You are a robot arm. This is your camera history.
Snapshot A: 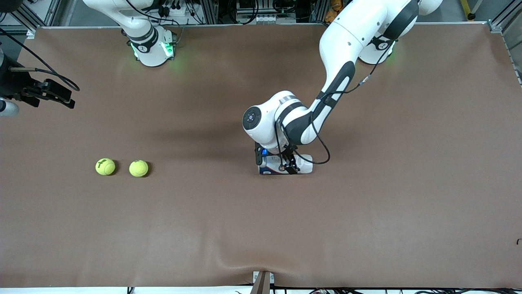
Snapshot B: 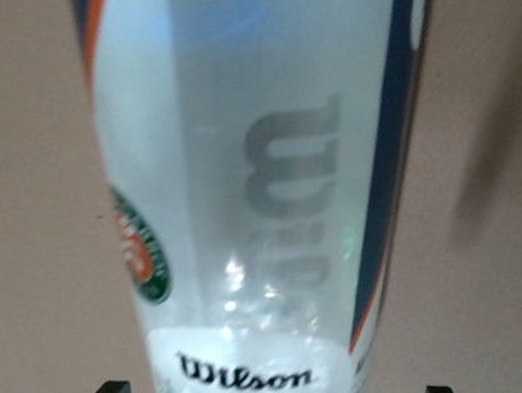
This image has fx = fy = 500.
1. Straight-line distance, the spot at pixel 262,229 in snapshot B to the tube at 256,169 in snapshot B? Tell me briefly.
Just about 1.3 cm.
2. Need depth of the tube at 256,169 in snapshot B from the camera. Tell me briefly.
Approximately 9.2 cm.
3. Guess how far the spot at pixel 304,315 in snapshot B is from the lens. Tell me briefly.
11.2 cm or so.
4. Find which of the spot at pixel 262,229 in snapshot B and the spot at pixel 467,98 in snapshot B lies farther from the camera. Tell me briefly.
I think the spot at pixel 467,98 in snapshot B.
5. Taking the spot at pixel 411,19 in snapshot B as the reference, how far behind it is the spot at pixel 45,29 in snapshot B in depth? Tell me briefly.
Roughly 7.4 cm farther from the camera.
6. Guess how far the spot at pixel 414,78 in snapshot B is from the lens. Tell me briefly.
Roughly 14.8 cm.
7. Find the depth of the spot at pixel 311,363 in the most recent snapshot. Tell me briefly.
Maybe 12.2 cm.
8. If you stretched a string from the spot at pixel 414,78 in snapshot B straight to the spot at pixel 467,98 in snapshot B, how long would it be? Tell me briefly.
I'd say 1.7 cm.
